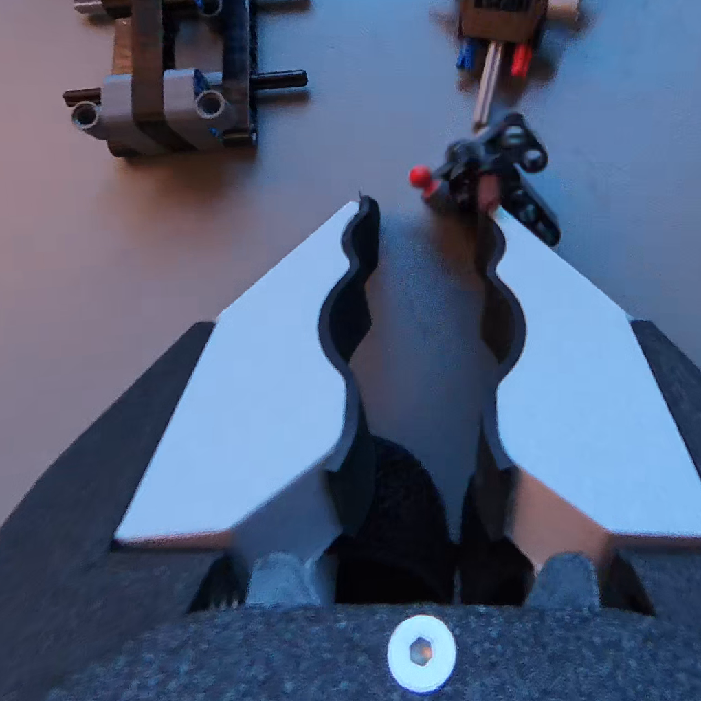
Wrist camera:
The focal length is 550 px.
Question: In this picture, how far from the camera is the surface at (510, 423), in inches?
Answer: about 3.0 inches

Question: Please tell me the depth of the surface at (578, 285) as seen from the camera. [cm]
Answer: about 9.8 centimeters

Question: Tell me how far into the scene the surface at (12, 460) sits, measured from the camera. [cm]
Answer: about 16.1 centimeters

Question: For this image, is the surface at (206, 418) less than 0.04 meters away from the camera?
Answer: no

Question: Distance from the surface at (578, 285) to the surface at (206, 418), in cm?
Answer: about 6.7 centimeters

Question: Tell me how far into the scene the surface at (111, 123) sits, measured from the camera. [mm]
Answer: about 142 millimeters

